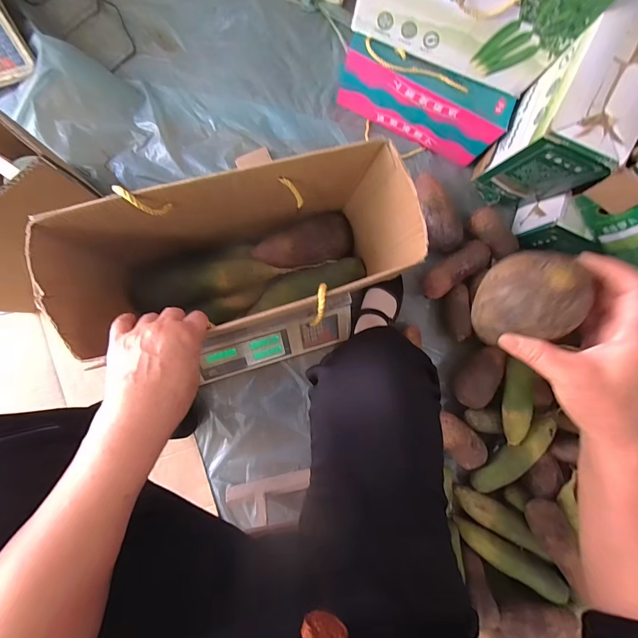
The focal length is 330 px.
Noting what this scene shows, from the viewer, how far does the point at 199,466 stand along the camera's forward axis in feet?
2.150

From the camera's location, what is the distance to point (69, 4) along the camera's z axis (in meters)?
0.655

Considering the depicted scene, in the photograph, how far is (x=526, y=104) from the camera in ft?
2.013

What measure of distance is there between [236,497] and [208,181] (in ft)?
1.908

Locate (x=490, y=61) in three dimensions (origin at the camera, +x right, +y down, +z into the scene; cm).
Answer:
(30.8, -46.3, 58.5)

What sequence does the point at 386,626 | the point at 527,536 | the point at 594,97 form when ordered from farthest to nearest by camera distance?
the point at 527,536 > the point at 594,97 > the point at 386,626

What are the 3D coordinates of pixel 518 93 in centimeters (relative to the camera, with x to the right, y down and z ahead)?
(39.1, -44.3, 63.9)

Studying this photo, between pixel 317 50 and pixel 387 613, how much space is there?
0.975m

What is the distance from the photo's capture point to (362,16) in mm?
569

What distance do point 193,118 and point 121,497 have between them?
2.363ft

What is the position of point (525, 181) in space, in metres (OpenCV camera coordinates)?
(0.408, -0.271, 0.644)

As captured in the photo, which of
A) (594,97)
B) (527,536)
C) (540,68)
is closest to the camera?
(594,97)

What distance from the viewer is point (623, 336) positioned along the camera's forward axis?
236mm

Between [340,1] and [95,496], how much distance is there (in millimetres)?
982

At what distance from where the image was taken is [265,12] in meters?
0.710

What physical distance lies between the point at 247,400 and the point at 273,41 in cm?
78.2

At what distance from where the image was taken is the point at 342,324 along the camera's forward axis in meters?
0.662

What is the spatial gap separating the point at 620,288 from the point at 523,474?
59.8 cm

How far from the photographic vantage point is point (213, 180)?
1.066 ft

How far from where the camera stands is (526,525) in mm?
657

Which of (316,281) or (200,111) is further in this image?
(200,111)

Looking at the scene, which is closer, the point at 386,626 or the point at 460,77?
the point at 386,626

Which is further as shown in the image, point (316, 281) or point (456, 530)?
point (456, 530)
